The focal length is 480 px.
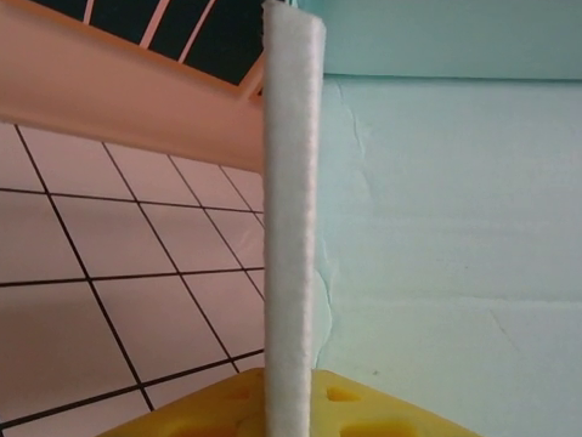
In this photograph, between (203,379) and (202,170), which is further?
(202,170)

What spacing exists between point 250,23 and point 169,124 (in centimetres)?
16.8

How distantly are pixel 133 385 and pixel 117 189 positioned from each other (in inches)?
9.10

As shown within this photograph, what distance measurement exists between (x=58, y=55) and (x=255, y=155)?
366 mm

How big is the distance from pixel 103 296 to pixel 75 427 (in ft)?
0.38

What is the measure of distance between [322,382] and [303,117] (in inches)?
2.01

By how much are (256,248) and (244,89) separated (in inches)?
9.10

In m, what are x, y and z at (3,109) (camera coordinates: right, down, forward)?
(-0.291, -0.110, 0.474)

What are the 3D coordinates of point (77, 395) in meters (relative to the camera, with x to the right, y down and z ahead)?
(-0.140, 0.116, 0.308)

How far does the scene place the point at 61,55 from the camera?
18.92 inches

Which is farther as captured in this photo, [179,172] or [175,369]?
[179,172]

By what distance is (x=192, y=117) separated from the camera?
0.65 m

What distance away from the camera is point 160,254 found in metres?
0.47

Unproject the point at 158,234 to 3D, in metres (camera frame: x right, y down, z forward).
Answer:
(-0.137, 0.017, 0.492)

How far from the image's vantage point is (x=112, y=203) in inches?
18.85

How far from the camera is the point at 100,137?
552 millimetres

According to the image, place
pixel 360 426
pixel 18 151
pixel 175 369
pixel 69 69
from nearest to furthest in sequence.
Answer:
pixel 360 426 < pixel 175 369 < pixel 18 151 < pixel 69 69

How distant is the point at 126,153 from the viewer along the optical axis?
0.57 meters

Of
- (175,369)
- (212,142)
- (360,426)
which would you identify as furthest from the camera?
(212,142)

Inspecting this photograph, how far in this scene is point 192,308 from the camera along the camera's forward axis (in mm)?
443

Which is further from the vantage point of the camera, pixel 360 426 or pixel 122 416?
pixel 122 416

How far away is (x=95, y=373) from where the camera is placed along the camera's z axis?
328 mm

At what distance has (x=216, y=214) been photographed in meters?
0.61
